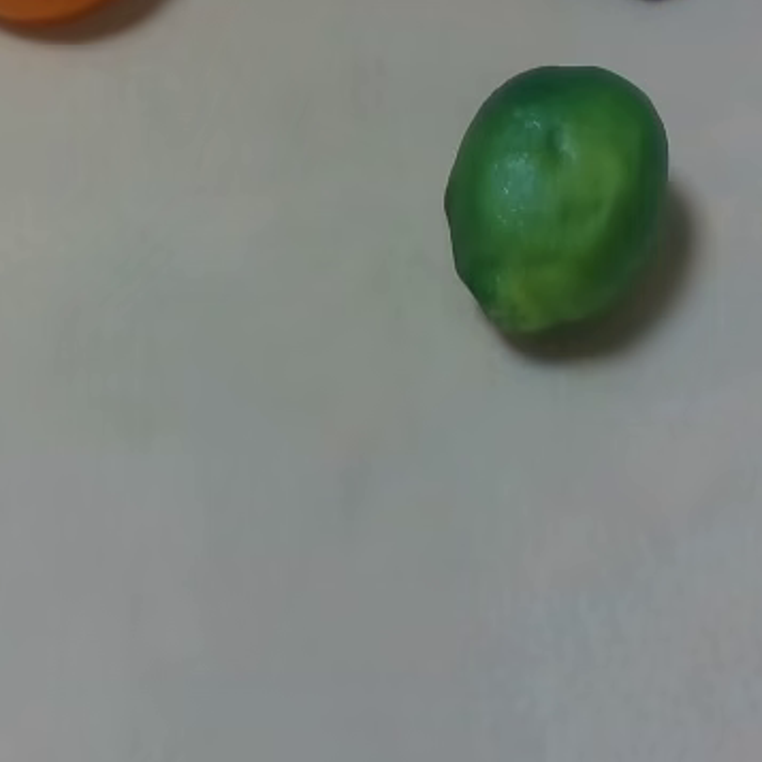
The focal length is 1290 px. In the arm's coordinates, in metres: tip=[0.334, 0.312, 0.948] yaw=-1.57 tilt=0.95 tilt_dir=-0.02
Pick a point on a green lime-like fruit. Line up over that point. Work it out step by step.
Green lime-like fruit: pixel (556, 197)
Going straight down, the gripper lands: below the image
Offset right in the image ≈ 0.065 m
Offset up in the image ≈ 0.170 m
Image right, in the arm's axes = (cos(yaw), sin(yaw)) = (cos(-1.57), sin(-1.57)) = (0.001, -1.000)
Image up, in the arm's axes = (-sin(yaw), cos(yaw)) = (1.000, 0.001)
Move = offset right × image right + offset up × image up = 0.065 × (0.001, -1.000) + 0.170 × (1.000, 0.001) = (0.170, -0.065) m
Target = tip + move = (0.334, 0.312) + (0.170, -0.065) = (0.504, 0.247) m
Length of the move = √(0.170² + (-0.065)²) = 0.182 m
Lined up to begin with (within 0.02 m)? 0.182 ≥ 0.02, so no
